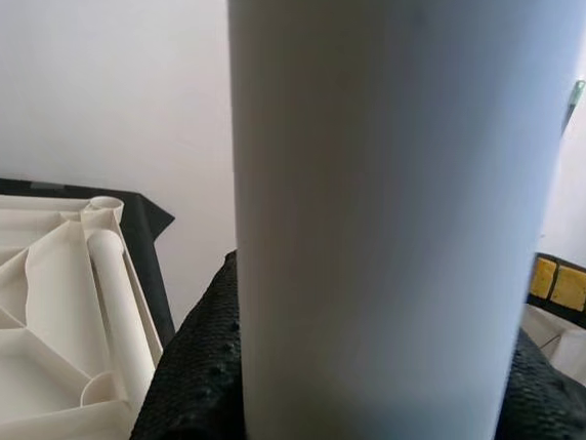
Q: what depth is the leg @ (401, 212) at
A: roughly 5.2 centimeters
Q: Can you tell how far the surface at (284, 241) is from the camera?
A: roughly 5.7 centimeters
Q: Tell me the distance from the camera to the surface at (428, 80).
A: roughly 4.7 centimeters
Q: Give me the range from the camera to the surface at (435, 34).
A: roughly 4.6 centimeters
Q: What distance is there between the surface at (435, 34) and the leg @ (401, 212)?
A: roughly 2.1 centimeters
Q: Determine whether the surface at (430, 180) is located at a distance greater than 8 centimeters from the camera.
A: no
